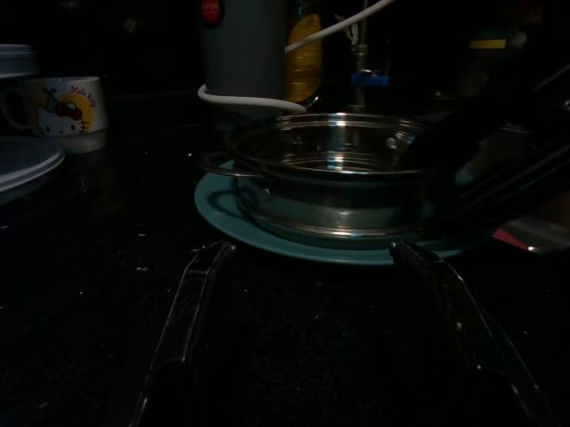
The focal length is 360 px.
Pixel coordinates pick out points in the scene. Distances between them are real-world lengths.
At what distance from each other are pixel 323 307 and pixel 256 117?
0.368m

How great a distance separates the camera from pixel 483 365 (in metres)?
0.063

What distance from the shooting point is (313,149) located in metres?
0.298

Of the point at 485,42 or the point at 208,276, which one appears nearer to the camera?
the point at 208,276

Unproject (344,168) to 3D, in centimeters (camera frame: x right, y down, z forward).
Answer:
(4.5, -3.2, 28.9)

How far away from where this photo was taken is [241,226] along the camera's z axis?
8.77 inches

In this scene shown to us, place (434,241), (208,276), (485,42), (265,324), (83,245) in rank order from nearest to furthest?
1. (208,276)
2. (265,324)
3. (434,241)
4. (83,245)
5. (485,42)

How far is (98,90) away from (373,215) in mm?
383

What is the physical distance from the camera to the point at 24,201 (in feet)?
1.000

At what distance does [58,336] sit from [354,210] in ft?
0.502

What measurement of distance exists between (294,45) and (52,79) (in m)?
0.329

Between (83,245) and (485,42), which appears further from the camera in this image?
(485,42)

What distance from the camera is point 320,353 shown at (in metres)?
0.152

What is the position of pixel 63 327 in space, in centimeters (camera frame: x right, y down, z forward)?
(-10.3, 5.6, 16.7)

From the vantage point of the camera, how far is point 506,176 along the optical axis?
0.526 feet

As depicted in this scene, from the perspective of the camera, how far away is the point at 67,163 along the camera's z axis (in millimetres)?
394

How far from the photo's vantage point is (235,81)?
1.573 feet

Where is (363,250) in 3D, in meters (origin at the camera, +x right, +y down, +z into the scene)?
(0.043, 0.023, 0.202)

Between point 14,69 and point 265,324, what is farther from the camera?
point 14,69

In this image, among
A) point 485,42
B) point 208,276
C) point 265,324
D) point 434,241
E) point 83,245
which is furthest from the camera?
point 485,42

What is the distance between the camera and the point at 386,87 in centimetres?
62.3

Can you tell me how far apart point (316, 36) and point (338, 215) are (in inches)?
17.26

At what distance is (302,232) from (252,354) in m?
0.076
